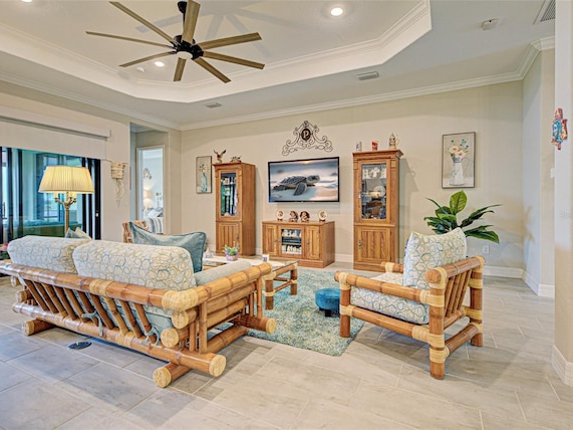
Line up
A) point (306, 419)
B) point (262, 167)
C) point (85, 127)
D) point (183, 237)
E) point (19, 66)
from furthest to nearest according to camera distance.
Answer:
point (262, 167) > point (85, 127) > point (19, 66) > point (183, 237) > point (306, 419)

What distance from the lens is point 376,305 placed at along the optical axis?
2.33 meters

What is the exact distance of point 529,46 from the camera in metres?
3.80

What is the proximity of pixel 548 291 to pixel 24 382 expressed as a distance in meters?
5.01

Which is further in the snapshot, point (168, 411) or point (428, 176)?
point (428, 176)

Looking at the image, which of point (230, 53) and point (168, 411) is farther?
point (230, 53)

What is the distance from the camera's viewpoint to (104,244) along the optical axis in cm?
203

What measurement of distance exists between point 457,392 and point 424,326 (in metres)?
0.40

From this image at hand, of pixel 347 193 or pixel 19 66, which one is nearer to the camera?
pixel 19 66

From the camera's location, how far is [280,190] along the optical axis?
20.2ft

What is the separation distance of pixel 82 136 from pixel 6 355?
409cm

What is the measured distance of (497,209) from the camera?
4.75 meters

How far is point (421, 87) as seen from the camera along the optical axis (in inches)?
200

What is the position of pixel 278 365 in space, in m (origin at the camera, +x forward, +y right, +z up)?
(2.13, -0.06, -1.02)

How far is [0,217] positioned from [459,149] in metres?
6.94

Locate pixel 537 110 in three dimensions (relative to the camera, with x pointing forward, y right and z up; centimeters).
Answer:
(389, 302, 126)

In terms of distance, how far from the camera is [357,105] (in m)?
5.61

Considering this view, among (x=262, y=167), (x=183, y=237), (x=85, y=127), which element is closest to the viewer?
(x=183, y=237)

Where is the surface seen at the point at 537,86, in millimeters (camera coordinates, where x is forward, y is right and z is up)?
(3873, 3004, 1536)

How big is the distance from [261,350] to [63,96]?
17.1 ft

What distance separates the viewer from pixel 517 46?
3797 mm

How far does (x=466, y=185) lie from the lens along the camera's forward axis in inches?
192

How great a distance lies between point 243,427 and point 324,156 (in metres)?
4.93
